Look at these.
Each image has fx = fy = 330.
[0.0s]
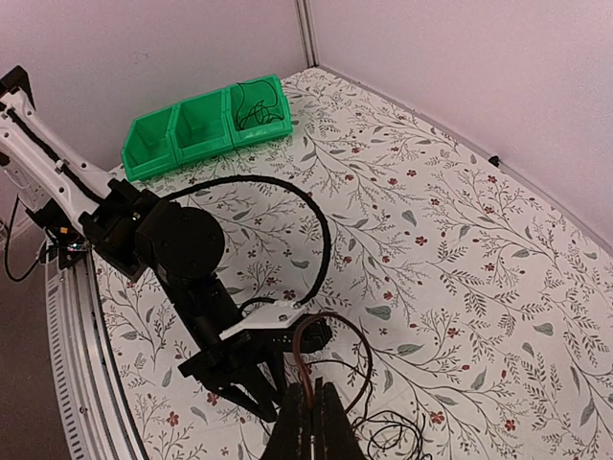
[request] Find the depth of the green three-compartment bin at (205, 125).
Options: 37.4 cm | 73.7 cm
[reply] 73.7 cm
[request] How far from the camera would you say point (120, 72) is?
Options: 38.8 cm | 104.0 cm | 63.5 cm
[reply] 63.5 cm
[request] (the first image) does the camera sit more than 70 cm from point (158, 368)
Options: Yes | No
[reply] No
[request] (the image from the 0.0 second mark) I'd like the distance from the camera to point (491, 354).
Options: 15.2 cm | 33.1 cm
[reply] 33.1 cm
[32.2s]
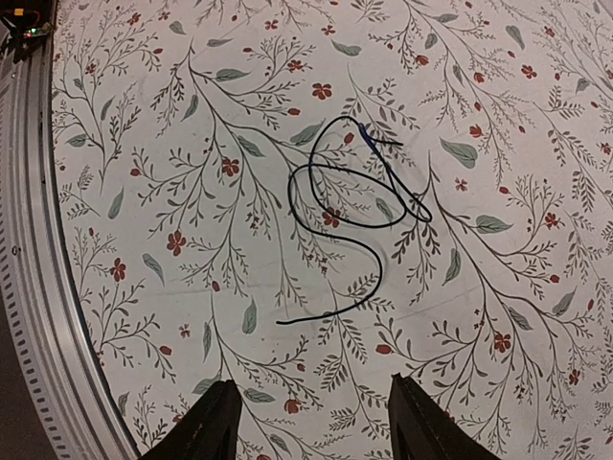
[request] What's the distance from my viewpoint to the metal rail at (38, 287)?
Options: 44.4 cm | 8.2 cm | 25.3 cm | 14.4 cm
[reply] 25.3 cm
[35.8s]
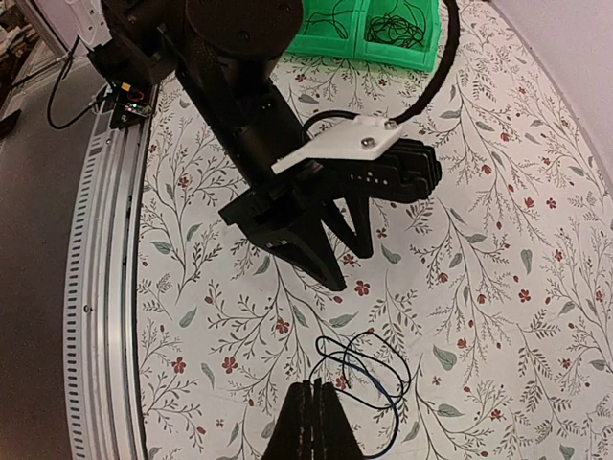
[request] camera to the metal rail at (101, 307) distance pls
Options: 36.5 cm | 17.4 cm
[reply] 36.5 cm
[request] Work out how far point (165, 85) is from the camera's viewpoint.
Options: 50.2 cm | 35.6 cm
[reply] 50.2 cm
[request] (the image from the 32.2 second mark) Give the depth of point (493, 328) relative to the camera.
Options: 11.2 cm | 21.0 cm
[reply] 21.0 cm
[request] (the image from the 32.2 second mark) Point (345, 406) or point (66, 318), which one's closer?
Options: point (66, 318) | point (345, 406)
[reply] point (345, 406)
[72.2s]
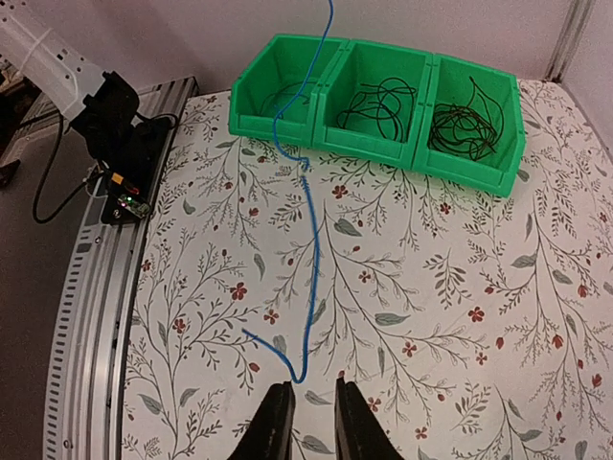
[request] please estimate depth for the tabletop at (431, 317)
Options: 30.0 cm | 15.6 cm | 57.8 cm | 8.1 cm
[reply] 30.0 cm
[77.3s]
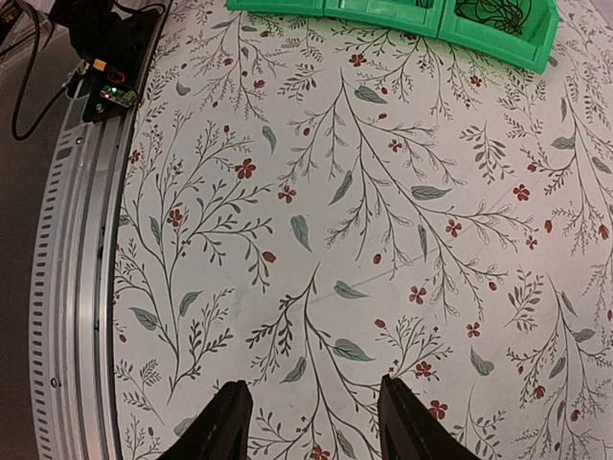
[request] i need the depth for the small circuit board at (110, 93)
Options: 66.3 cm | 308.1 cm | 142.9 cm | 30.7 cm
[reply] 30.7 cm
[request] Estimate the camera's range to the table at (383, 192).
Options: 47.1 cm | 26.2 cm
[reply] 26.2 cm
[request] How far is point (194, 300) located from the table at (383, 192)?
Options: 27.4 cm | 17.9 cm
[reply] 17.9 cm
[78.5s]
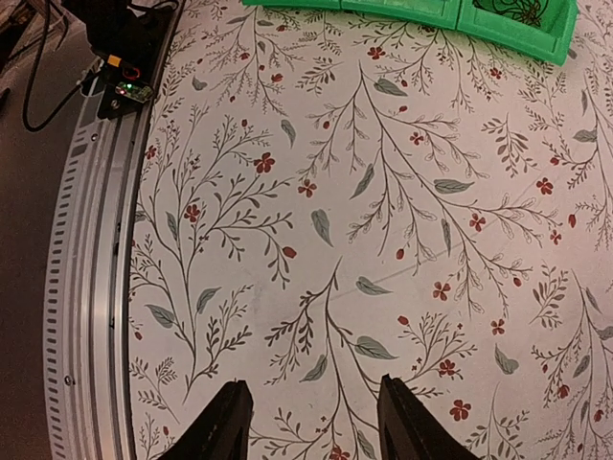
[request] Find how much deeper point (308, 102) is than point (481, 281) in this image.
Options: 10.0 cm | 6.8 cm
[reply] 6.8 cm
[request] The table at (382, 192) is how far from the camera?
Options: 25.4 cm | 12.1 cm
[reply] 25.4 cm
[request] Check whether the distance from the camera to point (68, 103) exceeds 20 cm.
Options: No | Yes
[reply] Yes
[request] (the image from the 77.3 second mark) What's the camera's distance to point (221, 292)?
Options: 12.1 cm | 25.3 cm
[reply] 25.3 cm
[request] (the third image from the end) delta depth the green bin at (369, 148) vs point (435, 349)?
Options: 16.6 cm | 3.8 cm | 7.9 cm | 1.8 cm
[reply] 7.9 cm
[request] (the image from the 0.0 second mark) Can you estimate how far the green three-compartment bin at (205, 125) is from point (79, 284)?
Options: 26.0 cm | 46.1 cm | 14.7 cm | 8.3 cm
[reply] 46.1 cm
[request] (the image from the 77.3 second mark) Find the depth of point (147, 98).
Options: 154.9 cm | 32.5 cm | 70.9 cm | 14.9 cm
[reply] 32.5 cm
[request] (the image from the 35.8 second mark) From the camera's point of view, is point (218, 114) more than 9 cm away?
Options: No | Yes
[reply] Yes
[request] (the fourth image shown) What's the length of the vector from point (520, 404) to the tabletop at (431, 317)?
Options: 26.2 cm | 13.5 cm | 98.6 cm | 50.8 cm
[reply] 13.5 cm
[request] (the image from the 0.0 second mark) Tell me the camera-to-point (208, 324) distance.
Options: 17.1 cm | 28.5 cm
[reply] 28.5 cm
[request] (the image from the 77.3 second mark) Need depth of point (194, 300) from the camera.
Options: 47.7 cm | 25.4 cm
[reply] 25.4 cm
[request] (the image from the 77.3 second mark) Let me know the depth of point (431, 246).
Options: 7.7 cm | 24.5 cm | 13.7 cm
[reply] 24.5 cm
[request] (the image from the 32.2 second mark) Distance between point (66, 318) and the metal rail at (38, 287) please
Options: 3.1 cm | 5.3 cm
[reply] 5.3 cm
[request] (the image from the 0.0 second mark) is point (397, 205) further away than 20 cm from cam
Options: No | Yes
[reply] Yes
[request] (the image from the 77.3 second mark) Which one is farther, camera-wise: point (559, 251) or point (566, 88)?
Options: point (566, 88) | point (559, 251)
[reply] point (566, 88)
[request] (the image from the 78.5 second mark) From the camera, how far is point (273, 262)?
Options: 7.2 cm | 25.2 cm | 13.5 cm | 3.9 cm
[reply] 25.2 cm
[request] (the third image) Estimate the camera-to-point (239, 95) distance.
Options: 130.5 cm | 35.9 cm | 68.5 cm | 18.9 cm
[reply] 18.9 cm
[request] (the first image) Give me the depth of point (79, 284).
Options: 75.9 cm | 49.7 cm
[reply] 49.7 cm
